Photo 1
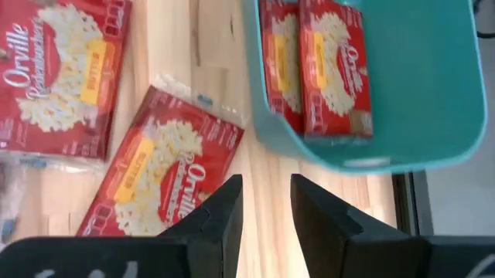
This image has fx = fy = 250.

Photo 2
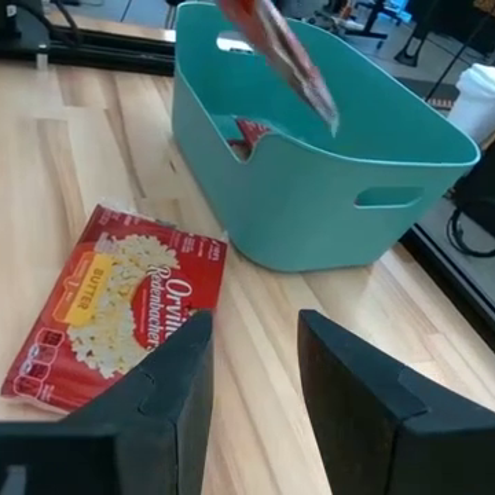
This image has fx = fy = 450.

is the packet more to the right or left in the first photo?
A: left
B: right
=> B
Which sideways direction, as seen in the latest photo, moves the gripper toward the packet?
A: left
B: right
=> A
